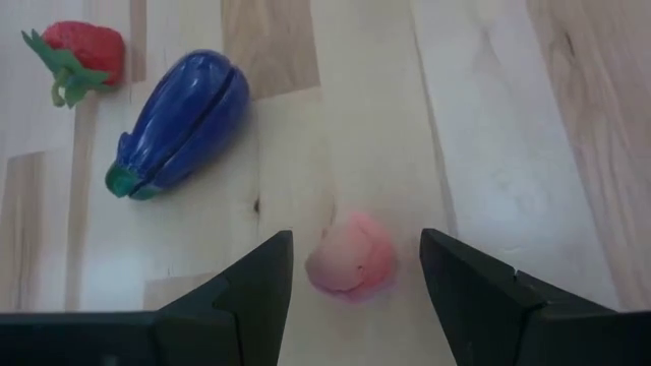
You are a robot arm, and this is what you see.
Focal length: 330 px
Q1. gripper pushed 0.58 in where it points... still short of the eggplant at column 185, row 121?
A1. yes

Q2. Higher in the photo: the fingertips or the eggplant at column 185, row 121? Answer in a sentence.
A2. In the photo, the eggplant at column 185, row 121 appears higher than the fingertips.

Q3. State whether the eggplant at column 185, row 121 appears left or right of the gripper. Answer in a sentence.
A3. To center on the eggplant at column 185, row 121, the arm must translate left.

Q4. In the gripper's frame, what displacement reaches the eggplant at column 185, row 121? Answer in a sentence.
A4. The TCP reaches the eggplant at column 185, row 121 after a tool-frame translation of 2.5 in left, 1.3 in up and 1.2 in forward.

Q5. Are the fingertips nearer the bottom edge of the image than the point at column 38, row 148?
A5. Yes.

